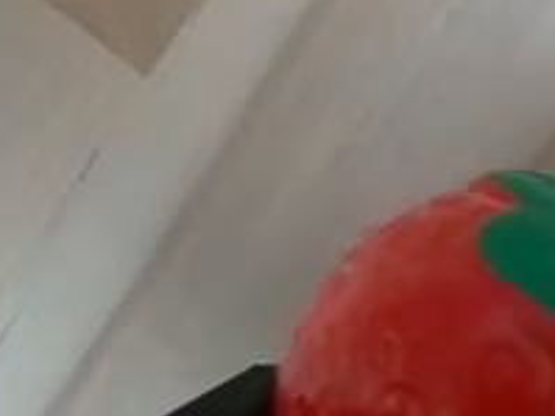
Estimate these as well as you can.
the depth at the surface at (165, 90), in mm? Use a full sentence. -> The z-distance from the camera to the surface at (165, 90) is 111 millimeters.
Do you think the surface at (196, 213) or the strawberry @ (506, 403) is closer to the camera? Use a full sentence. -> Looking at the surface at (196, 213) and the strawberry @ (506, 403), the camera sits closer to the strawberry @ (506, 403).
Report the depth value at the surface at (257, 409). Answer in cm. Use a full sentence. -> The camera sees the surface at (257, 409) at a depth of 9.9 centimeters.
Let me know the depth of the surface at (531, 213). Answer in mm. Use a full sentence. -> In camera coordinates, the surface at (531, 213) has a depth of 76 millimeters.
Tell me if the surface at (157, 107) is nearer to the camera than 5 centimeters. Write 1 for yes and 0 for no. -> 0
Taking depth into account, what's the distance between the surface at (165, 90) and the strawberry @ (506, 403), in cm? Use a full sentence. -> Going straight from the surface at (165, 90) to the strawberry @ (506, 403) covers 6.1 centimeters.
